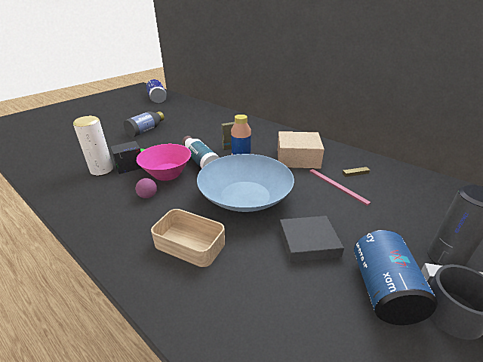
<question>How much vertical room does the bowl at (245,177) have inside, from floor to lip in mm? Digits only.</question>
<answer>47</answer>
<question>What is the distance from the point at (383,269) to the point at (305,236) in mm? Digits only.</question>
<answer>138</answer>
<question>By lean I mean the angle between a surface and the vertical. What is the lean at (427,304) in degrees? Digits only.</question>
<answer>0</answer>
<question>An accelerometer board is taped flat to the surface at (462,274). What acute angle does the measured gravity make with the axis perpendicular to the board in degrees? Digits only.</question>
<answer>90</answer>
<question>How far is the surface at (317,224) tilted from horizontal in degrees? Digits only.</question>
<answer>0</answer>
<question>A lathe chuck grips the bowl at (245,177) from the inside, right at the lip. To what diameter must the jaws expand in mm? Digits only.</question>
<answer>195</answer>
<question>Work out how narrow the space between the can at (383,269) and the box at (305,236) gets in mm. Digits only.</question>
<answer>16</answer>
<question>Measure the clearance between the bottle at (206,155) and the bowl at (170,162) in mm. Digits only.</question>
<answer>15</answer>
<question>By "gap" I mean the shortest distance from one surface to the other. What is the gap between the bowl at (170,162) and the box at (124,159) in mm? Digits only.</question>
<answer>7</answer>
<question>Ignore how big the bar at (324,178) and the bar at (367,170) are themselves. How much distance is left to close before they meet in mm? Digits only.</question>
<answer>42</answer>
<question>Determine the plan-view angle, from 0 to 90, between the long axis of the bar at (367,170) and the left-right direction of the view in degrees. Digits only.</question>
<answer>14</answer>
